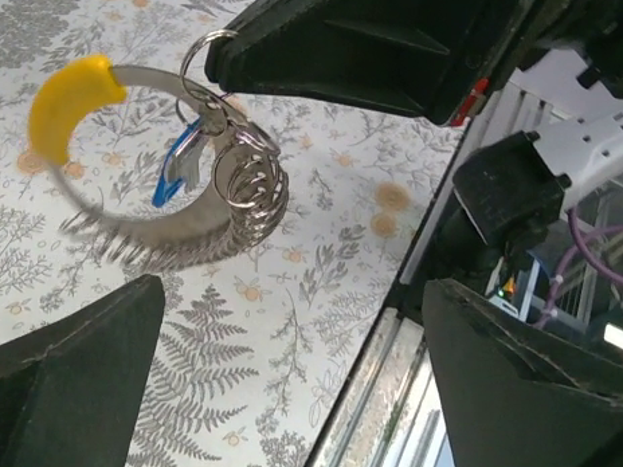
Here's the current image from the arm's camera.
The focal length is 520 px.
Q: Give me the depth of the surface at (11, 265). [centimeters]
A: Depth: 43.3 centimeters.
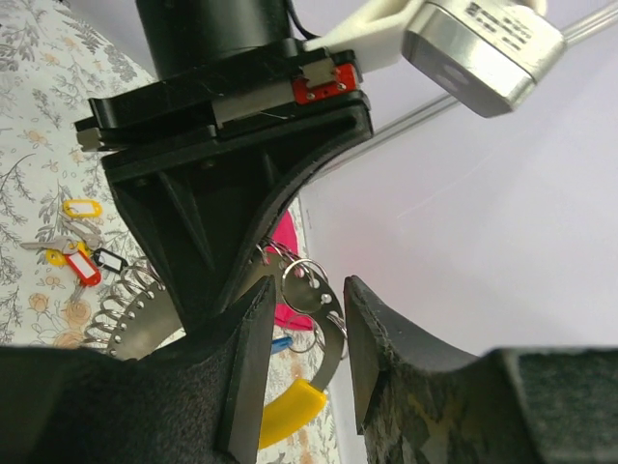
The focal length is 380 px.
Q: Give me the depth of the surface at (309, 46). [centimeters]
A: Depth: 11.4 centimeters.
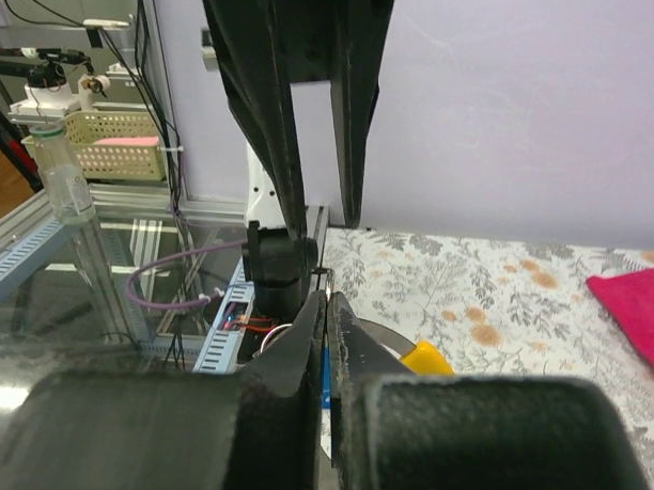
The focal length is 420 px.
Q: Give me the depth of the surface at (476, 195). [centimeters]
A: Depth: 78.7 centimeters.
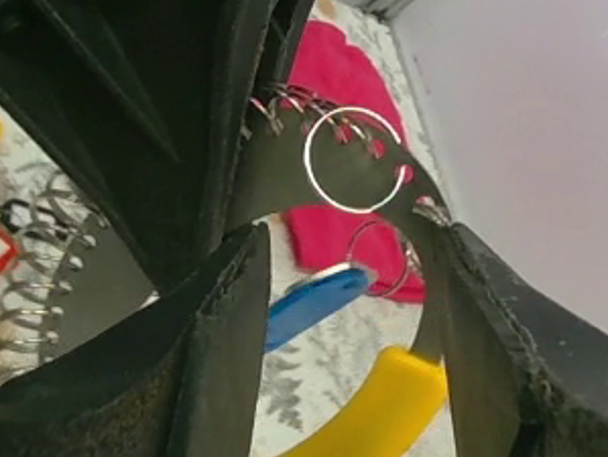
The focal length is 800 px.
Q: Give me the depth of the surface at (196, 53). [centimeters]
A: Depth: 15.9 centimeters.
